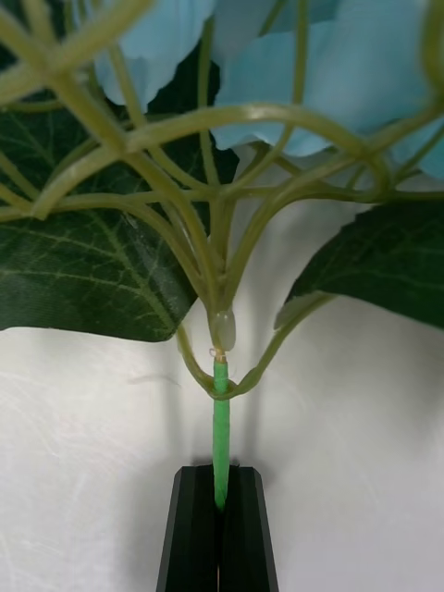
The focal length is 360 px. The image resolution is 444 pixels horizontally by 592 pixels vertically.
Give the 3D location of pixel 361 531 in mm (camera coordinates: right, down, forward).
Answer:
(44, 73, 111)

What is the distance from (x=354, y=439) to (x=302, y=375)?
26 mm

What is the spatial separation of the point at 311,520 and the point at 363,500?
17 millimetres

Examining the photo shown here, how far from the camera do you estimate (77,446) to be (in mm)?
105

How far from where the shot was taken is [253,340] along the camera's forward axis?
0.099m

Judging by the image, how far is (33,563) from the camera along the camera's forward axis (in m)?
0.113

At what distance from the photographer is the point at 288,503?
109 mm

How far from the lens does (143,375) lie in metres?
0.100

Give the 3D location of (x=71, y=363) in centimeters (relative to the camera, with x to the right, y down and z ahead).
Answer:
(-4.1, 1.8, 10.0)

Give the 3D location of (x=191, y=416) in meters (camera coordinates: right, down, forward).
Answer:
(-0.008, 0.034, 0.103)

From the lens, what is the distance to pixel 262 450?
0.105 meters

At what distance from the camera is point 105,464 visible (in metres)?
0.106

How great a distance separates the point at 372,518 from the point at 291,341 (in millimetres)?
63

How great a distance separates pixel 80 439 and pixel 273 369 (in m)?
0.059

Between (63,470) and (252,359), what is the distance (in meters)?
0.065

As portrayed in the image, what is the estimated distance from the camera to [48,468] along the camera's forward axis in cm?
10.6

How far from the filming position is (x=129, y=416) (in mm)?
103
